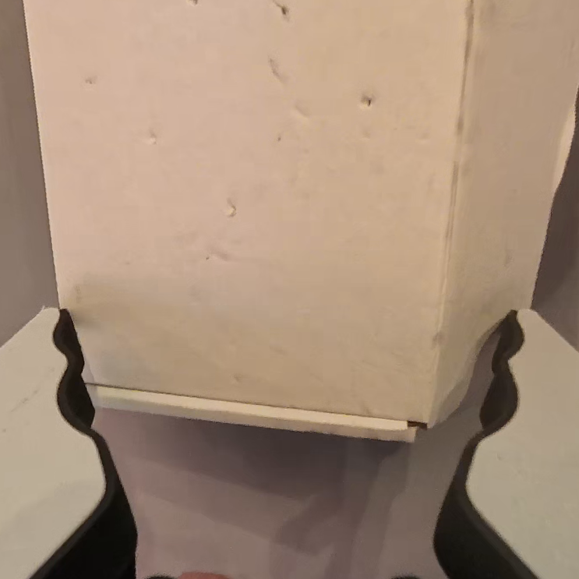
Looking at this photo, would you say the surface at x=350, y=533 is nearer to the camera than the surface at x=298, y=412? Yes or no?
No.
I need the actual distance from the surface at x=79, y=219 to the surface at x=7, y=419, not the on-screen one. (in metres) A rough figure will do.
0.06
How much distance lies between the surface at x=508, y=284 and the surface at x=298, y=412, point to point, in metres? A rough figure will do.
0.07
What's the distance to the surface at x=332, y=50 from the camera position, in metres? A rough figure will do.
0.11
